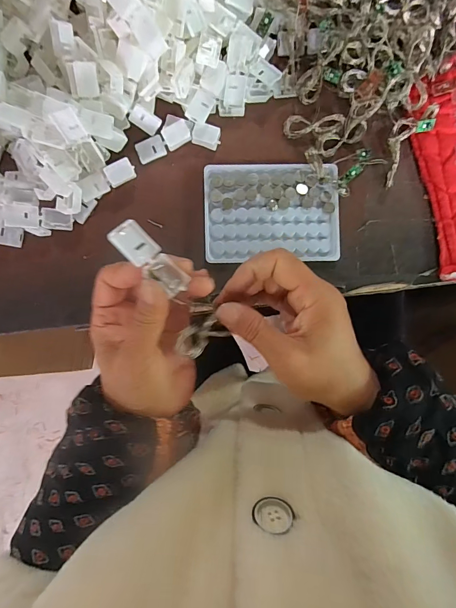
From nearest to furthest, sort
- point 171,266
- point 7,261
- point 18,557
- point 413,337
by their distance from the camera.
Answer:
1. point 171,266
2. point 18,557
3. point 7,261
4. point 413,337

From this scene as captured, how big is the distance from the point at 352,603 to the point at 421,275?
0.28 meters

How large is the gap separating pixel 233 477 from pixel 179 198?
251 mm

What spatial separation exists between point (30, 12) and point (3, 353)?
0.75 metres

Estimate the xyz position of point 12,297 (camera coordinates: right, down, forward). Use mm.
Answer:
(-214, -7, 344)

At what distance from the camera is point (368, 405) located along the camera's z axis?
23.3 centimetres

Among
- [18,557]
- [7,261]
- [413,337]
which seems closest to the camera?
[18,557]

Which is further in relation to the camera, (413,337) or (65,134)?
(413,337)

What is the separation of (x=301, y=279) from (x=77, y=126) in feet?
0.75

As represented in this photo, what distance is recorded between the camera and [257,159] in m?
0.34

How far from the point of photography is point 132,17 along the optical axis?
277 mm

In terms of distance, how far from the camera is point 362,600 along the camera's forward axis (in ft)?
0.52

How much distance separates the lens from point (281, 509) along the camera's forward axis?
0.686ft

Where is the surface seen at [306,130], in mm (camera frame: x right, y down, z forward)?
(76, -167, 334)

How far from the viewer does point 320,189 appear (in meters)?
0.34

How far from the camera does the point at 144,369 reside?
0.23 metres

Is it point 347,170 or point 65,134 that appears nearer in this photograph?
point 65,134

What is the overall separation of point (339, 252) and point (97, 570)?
304mm

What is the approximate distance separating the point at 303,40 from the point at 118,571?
45.0cm

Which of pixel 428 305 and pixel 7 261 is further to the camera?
pixel 428 305

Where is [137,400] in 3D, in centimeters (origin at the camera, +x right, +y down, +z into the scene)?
(-6.2, 6.6, 23.8)

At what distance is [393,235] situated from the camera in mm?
346

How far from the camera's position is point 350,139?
34.3 cm
